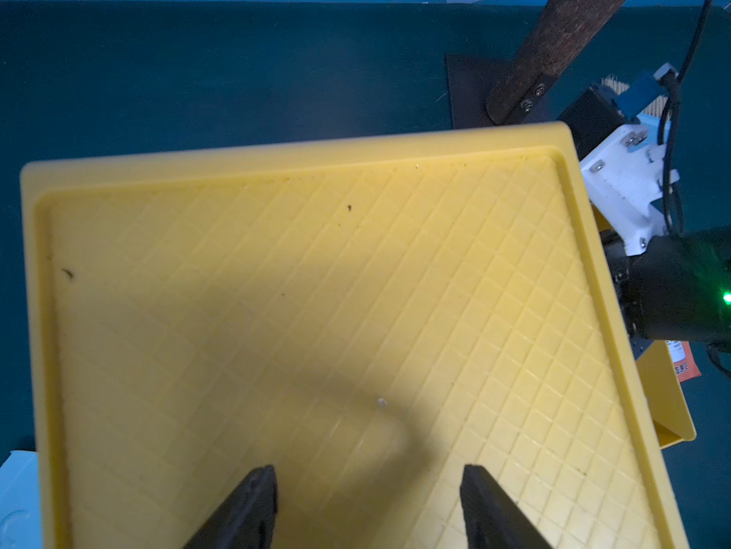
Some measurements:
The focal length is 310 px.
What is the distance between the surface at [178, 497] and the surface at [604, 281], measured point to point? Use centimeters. 16.9 cm
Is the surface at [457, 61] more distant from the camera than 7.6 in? yes
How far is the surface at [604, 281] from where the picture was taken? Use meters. 0.124 m
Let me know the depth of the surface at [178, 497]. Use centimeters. 9.1 cm
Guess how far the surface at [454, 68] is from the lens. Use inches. 15.5 in
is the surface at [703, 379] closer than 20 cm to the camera no
